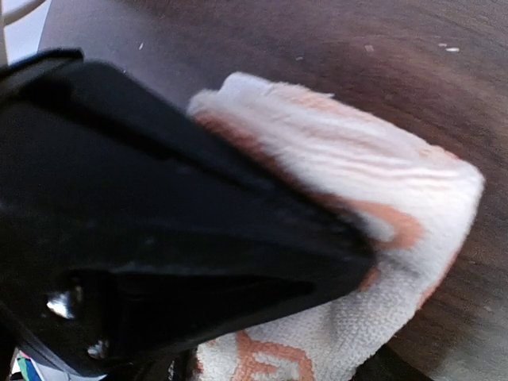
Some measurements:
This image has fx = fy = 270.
<question>Say how far the tool tip is from the towel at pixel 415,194.
[1] 73 mm [2] 45 mm</question>
<answer>[1]</answer>
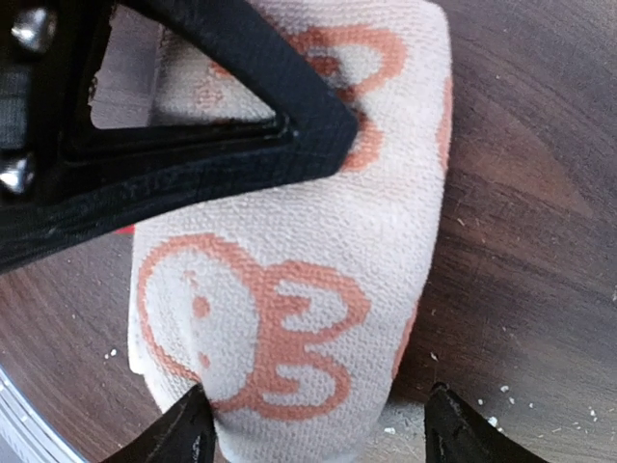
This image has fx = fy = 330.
<question>Say how far the tool tip is from the towel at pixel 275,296.
[1] 21 mm [2] 43 mm [3] 30 mm</question>
<answer>[2]</answer>
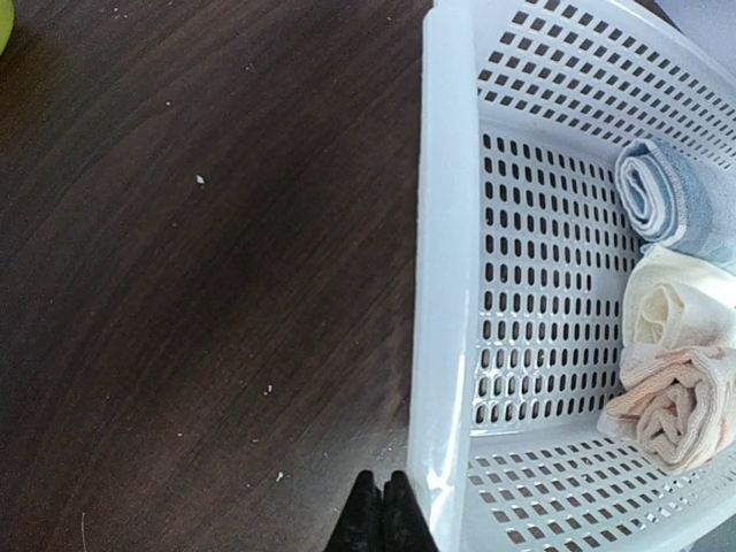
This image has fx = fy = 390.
<question>Say how far the tool tip is from the towel at pixel 679,405.
[1] 272 mm [2] 191 mm</question>
<answer>[2]</answer>
